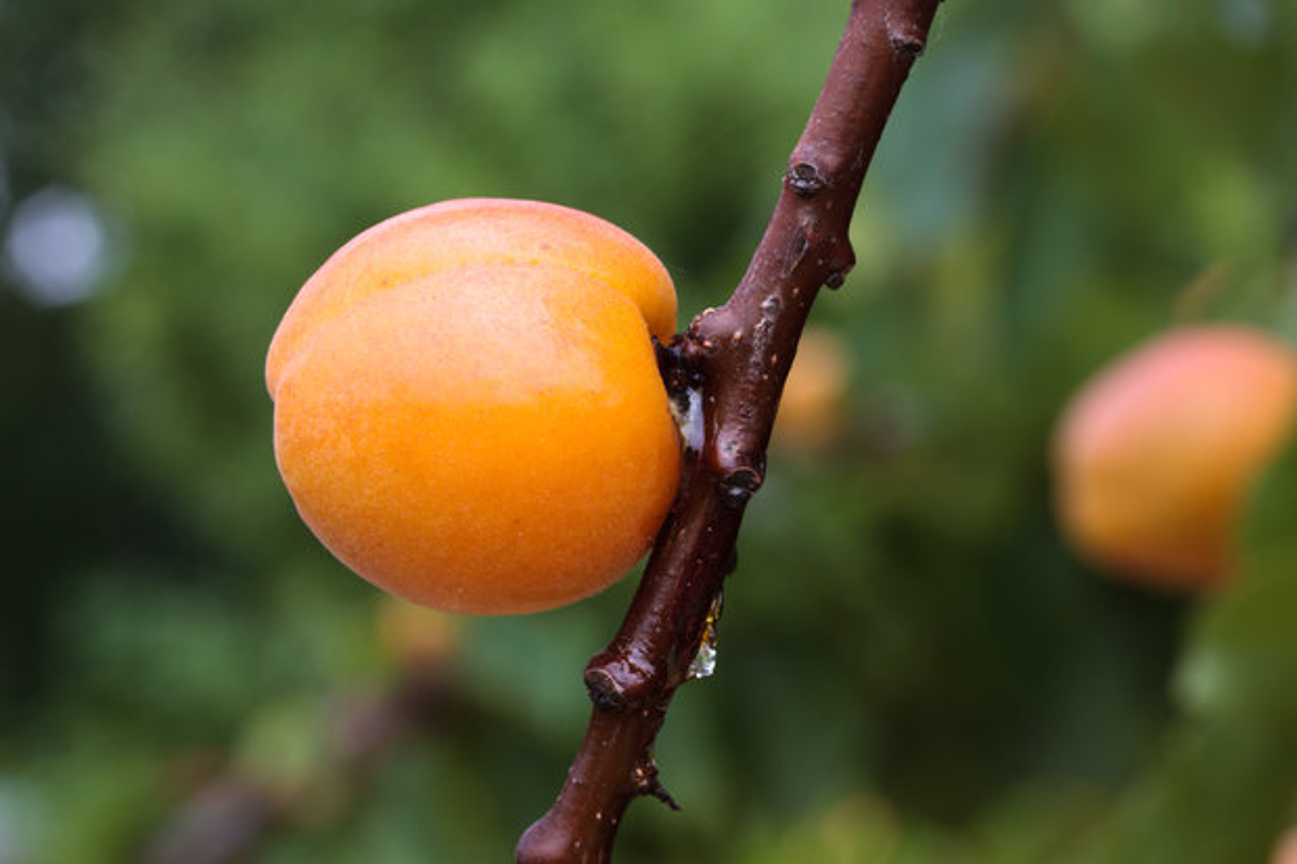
Measured across, the apricot located at column 480, row 404 comes to 1.8 in.
The depth of the sap droplet located at column 706, row 645 is 10.7 in.
Going straight from the sap droplet located at column 706, row 645 to the apricot located at column 480, row 404 covers 1.4 in.
